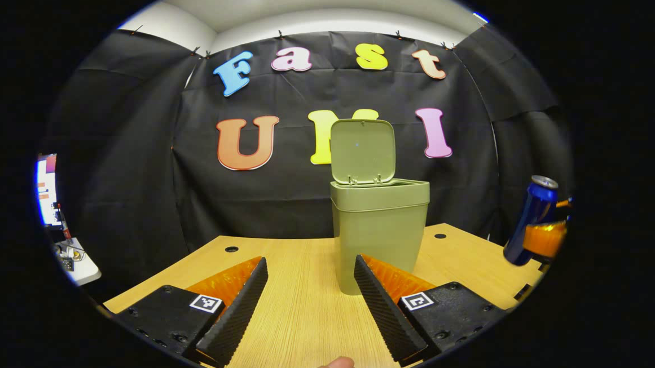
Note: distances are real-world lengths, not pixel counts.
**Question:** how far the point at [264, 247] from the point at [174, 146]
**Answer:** 0.695 m.

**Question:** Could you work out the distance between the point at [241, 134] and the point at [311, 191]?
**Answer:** 0.441 m.

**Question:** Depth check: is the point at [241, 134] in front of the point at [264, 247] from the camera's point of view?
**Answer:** No.

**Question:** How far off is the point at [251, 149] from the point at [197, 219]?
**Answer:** 0.473 m.

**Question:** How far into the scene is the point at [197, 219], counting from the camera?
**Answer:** 0.687 m.

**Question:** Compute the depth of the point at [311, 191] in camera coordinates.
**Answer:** 0.763 m.

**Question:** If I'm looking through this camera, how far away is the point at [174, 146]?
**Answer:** 0.622 m.

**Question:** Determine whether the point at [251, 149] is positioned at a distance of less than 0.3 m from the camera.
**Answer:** No.

